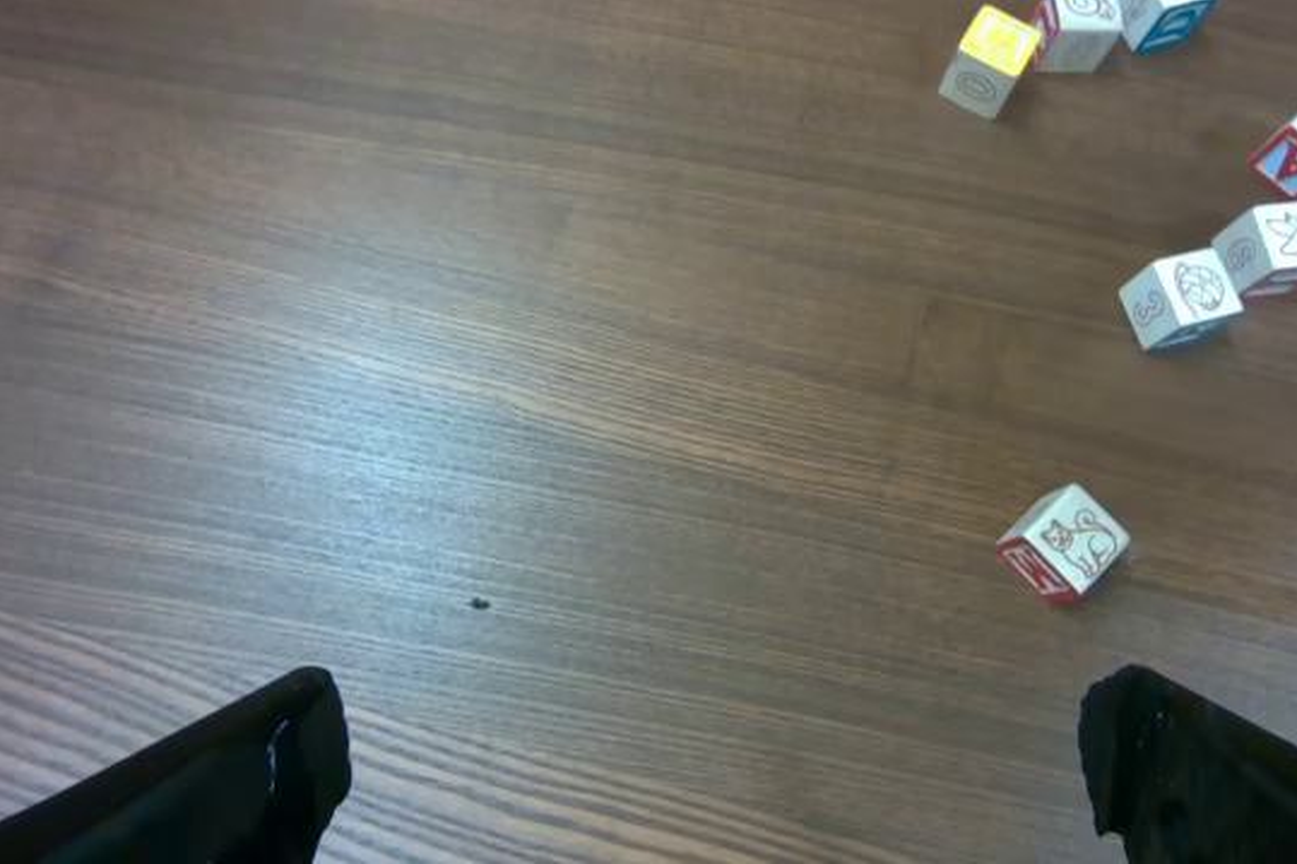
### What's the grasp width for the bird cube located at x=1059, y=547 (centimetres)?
3.9 centimetres.

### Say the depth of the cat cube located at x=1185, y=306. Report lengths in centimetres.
31.6 centimetres.

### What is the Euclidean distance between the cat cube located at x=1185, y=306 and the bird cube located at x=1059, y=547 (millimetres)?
118 millimetres.

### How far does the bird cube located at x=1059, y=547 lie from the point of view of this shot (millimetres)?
285 millimetres.

